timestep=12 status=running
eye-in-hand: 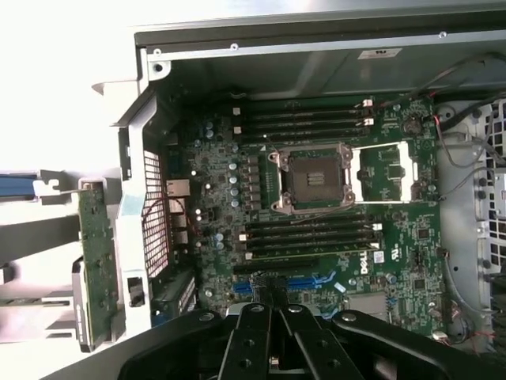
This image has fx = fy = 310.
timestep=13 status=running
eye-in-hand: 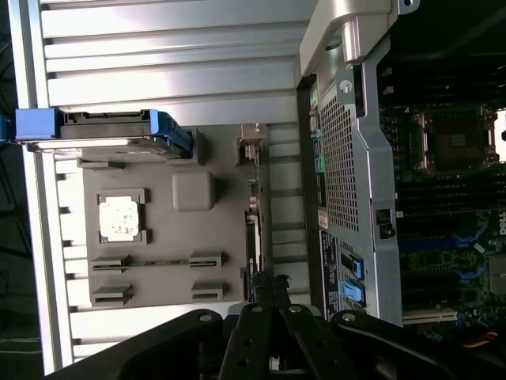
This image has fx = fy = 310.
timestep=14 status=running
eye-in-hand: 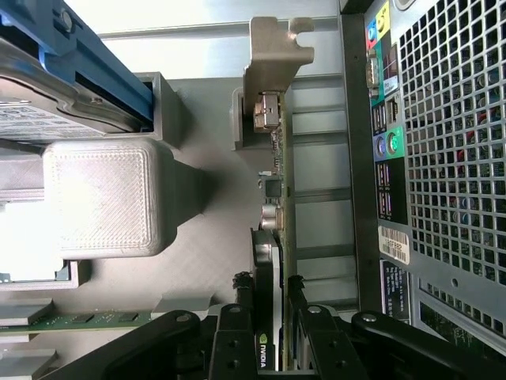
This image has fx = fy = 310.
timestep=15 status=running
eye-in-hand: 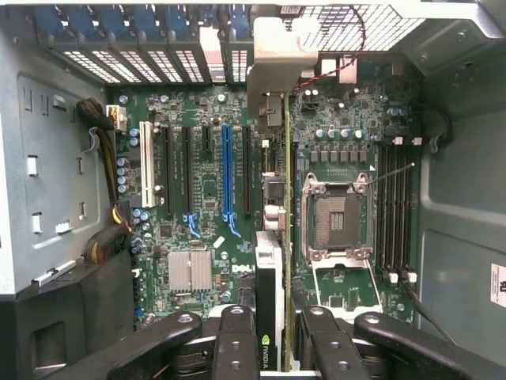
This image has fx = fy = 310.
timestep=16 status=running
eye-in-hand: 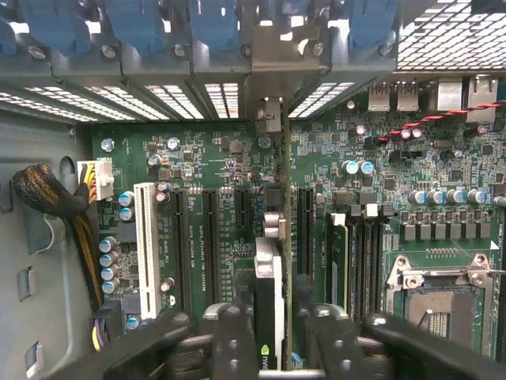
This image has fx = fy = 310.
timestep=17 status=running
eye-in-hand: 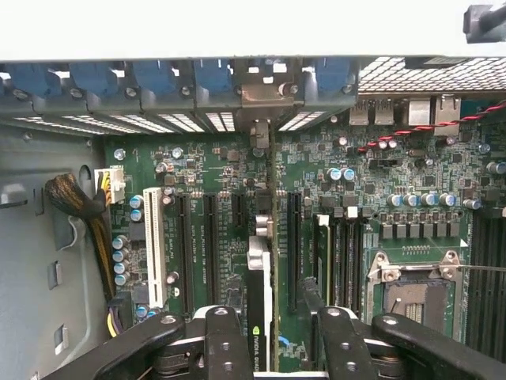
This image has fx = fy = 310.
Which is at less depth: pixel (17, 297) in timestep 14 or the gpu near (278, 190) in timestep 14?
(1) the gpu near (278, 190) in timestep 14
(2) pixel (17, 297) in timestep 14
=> (1)
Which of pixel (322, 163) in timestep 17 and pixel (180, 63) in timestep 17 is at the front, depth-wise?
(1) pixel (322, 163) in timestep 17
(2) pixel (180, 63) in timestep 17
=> (2)
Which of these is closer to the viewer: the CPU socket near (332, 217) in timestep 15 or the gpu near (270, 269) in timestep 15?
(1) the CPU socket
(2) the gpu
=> (2)
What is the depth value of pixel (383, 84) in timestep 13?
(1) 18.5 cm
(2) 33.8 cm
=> (2)
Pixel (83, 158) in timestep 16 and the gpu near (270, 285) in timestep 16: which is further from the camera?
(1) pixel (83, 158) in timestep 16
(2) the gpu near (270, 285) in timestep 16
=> (1)
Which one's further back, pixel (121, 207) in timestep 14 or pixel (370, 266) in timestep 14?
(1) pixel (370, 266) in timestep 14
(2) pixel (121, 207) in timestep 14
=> (1)
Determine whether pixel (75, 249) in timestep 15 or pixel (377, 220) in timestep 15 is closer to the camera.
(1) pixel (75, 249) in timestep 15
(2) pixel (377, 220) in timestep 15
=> (1)
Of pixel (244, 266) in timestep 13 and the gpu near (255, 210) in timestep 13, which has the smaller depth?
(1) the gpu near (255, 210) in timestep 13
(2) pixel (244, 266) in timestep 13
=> (1)
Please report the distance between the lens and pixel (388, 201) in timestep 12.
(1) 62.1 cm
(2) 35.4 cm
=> (2)
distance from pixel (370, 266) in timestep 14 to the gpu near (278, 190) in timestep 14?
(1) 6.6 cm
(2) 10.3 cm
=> (2)
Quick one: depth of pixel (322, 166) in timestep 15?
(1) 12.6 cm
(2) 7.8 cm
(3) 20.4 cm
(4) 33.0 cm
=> (4)
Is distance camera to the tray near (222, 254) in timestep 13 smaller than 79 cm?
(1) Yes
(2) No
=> (1)
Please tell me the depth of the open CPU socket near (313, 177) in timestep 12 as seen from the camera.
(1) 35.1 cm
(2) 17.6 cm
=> (1)
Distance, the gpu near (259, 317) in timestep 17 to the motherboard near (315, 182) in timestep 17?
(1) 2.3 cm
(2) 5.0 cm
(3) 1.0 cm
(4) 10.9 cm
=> (4)
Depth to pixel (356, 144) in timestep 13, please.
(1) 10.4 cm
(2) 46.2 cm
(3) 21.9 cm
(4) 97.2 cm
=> (3)
